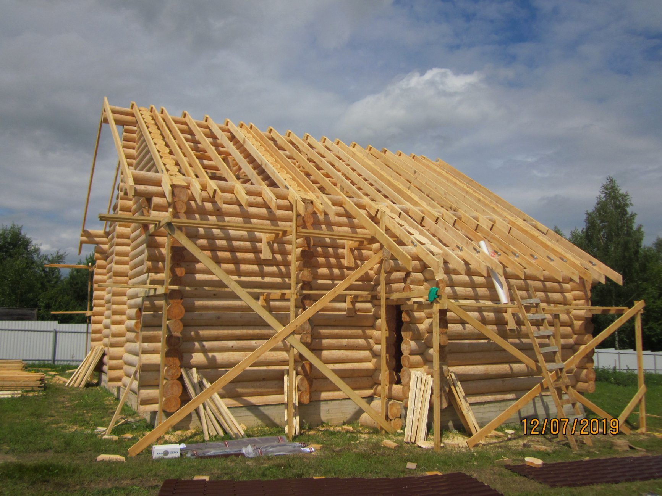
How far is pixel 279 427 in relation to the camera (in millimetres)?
8984

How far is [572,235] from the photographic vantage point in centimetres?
3597

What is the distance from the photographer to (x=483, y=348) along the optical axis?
992 centimetres

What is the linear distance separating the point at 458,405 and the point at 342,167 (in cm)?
571

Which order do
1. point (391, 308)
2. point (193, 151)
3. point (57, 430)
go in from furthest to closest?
point (193, 151) → point (391, 308) → point (57, 430)

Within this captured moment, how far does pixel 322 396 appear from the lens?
9461 mm

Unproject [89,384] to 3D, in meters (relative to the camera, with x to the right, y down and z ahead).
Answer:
(-6.52, 3.70, 14.03)

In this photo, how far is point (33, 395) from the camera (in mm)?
11500

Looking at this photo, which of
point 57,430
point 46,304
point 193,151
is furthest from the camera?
point 46,304

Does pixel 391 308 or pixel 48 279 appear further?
pixel 48 279

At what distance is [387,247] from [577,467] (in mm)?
4327

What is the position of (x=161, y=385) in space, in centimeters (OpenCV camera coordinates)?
(-251, 204, 768)

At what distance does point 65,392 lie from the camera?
41.0 feet

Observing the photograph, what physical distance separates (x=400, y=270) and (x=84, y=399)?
7.48 m

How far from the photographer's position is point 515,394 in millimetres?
10258

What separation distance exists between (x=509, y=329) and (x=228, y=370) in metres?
5.55

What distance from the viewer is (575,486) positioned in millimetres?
6609

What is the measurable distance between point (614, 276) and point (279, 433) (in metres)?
7.50

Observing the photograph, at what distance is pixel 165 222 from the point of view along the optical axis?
25.4 feet

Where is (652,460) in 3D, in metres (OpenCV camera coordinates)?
(4.92, 3.26, 7.93)

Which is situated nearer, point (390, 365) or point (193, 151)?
point (390, 365)

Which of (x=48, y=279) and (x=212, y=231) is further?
(x=48, y=279)

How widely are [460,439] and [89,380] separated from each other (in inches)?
399
